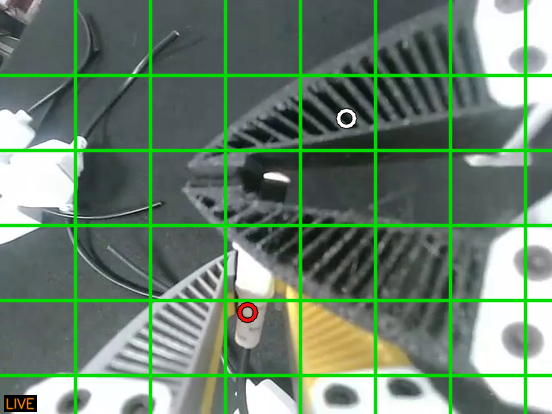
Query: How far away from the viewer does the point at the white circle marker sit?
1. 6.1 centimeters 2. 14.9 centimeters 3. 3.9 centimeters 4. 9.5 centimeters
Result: 4
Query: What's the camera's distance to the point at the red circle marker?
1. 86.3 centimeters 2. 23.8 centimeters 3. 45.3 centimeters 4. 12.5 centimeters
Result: 4
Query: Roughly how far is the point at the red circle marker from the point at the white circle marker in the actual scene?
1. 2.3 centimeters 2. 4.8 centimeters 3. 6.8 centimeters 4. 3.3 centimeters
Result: 3
